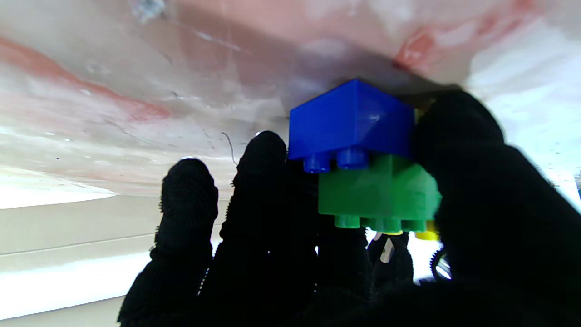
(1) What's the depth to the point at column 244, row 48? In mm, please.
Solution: 64
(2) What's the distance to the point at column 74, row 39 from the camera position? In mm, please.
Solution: 60
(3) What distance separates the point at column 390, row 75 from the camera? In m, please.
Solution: 0.073
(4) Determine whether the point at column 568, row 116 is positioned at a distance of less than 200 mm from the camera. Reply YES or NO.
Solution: YES
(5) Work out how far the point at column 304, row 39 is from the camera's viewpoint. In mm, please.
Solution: 61
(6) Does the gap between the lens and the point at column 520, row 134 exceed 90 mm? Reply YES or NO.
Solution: YES
